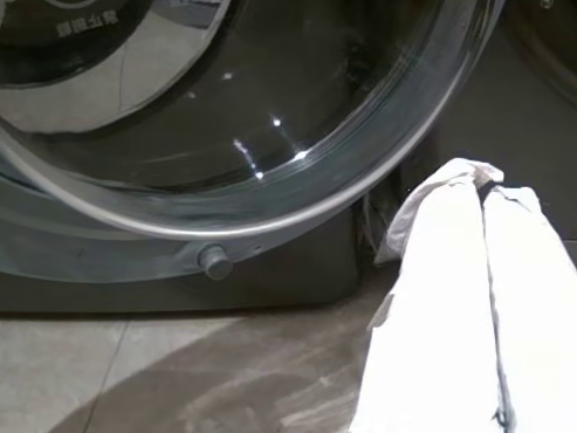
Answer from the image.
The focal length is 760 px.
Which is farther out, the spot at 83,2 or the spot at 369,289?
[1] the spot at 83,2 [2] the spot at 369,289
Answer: 2
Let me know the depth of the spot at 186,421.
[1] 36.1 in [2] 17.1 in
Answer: 1
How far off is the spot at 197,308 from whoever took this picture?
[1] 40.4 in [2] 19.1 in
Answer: 1
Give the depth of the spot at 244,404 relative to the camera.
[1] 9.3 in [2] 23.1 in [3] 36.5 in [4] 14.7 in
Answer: 3
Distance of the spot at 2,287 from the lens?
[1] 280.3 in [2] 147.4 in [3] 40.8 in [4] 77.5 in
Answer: 3
